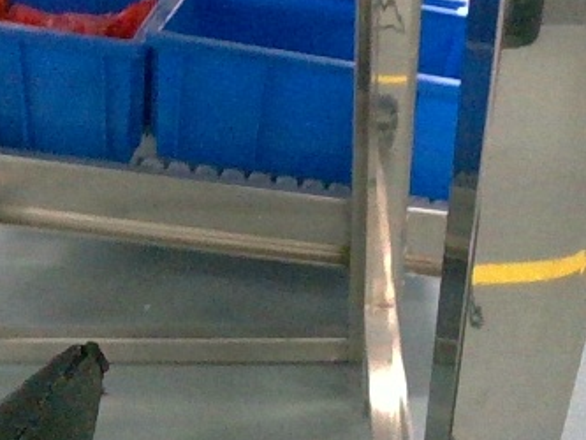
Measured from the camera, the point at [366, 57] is 0.731 m away.
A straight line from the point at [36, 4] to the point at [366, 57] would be 0.648 m long.
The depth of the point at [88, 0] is 1.121 m.
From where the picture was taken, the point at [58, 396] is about 0.091 m away.
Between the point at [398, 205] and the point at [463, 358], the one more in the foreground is the point at [463, 358].
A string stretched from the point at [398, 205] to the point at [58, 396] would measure 0.676 m.
